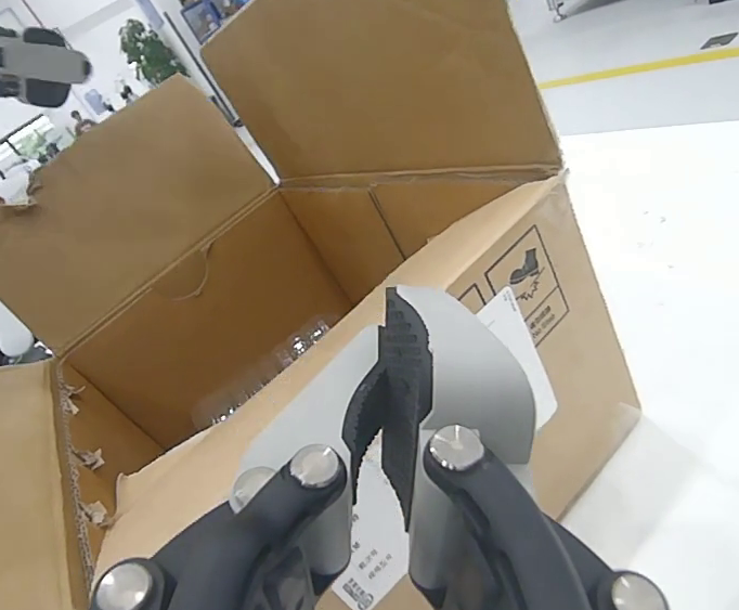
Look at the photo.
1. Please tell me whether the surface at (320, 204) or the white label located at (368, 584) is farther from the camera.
The surface at (320, 204).
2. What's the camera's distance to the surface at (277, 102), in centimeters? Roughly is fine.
~34 cm.
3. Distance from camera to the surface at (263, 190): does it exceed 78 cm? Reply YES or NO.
NO.
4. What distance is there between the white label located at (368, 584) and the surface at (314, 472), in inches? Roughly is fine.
~5 in.
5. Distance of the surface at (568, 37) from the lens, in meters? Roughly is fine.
~3.27 m.
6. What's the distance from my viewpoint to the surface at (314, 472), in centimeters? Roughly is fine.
~8 cm.
